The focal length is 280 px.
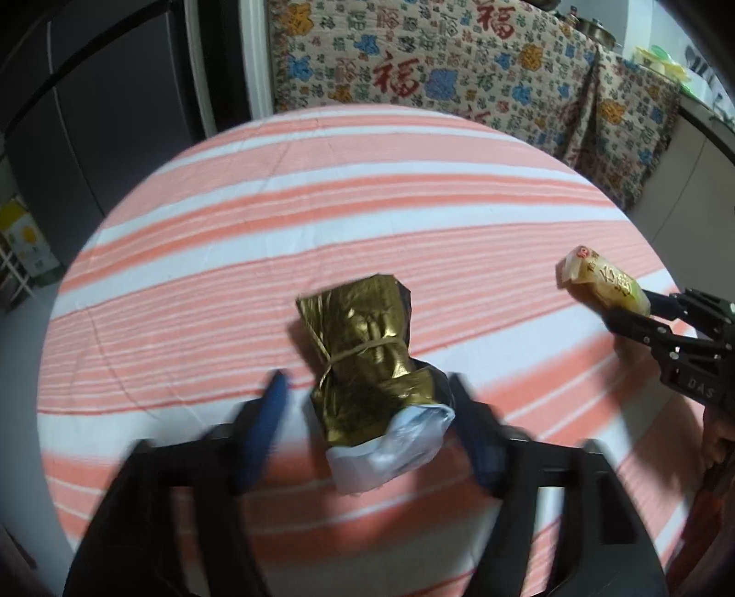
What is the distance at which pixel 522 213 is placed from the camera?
213mm

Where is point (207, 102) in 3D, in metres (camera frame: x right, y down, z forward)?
(-0.370, -0.476, 0.472)

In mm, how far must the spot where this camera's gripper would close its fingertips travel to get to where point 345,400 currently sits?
33

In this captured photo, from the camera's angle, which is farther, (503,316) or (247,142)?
(247,142)

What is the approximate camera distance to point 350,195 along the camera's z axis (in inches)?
8.26

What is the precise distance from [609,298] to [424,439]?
16.7cm

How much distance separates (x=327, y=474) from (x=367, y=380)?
1.80 inches

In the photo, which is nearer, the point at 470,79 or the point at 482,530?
the point at 482,530

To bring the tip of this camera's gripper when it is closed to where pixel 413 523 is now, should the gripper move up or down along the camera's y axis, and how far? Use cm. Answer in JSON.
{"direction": "down", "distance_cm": 5.3}

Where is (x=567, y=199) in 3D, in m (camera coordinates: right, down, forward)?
(0.222, -0.115, 0.243)

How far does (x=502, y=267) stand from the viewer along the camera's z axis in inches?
6.74

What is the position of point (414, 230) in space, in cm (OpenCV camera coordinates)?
(3.3, -5.0, 18.7)

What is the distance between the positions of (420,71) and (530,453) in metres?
0.77

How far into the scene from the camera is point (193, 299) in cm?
14.8

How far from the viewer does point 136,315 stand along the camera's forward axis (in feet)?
0.45

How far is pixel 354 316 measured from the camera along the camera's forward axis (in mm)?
111

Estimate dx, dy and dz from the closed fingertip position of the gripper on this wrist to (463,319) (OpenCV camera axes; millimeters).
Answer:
(52, -27, 15)

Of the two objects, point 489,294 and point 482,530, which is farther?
point 489,294

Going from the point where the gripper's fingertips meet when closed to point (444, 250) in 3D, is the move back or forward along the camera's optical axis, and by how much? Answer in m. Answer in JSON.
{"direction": "forward", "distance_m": 0.047}

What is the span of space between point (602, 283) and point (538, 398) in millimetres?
99

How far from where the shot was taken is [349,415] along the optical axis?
0.310ft

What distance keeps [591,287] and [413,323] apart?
0.441 feet

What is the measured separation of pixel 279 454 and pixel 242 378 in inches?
1.58

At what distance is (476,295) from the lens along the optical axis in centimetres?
15.6

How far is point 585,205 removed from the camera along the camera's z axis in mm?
245

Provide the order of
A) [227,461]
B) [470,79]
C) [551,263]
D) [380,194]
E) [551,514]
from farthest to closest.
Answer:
[470,79] > [380,194] > [551,263] > [551,514] > [227,461]

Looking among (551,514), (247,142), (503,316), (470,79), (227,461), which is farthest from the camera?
(470,79)
